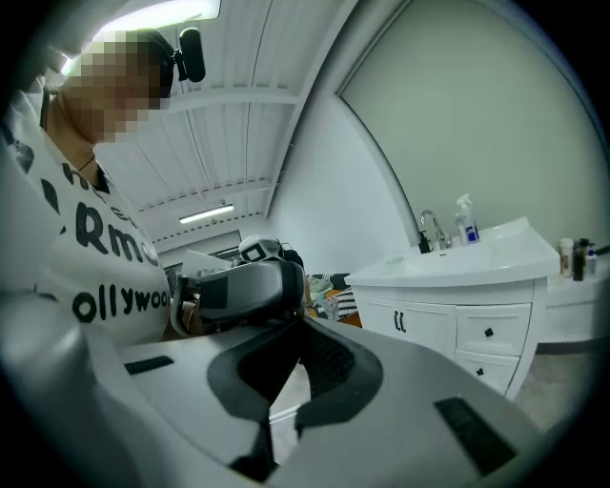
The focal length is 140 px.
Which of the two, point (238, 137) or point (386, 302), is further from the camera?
point (238, 137)
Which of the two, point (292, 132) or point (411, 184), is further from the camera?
point (292, 132)
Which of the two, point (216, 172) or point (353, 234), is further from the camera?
point (216, 172)
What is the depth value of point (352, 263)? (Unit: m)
1.56
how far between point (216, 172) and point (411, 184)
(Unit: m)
2.67
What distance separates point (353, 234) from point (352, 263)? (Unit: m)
0.34
